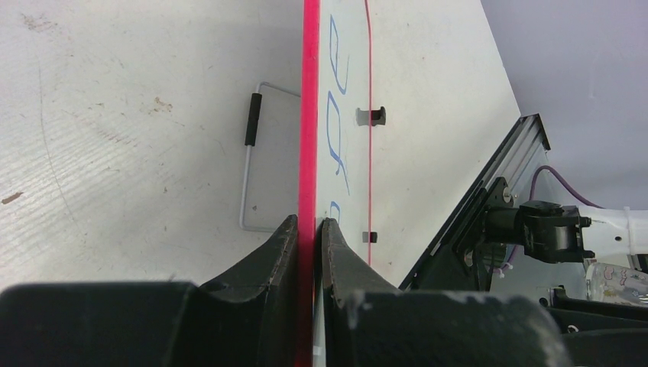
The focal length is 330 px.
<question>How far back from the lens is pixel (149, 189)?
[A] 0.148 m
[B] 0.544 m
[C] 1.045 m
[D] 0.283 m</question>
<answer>[D] 0.283 m</answer>
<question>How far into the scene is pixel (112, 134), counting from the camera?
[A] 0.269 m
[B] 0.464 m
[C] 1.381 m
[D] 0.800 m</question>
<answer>[A] 0.269 m</answer>
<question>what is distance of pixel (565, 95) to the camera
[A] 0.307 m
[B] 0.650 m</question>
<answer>[B] 0.650 m</answer>
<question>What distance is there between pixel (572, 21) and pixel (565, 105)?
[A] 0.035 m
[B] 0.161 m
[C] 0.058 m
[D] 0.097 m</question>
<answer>[B] 0.161 m</answer>
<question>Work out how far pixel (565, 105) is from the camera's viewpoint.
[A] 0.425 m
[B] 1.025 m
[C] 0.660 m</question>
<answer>[C] 0.660 m</answer>
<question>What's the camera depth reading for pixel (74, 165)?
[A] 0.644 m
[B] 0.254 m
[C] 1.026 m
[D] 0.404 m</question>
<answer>[B] 0.254 m</answer>
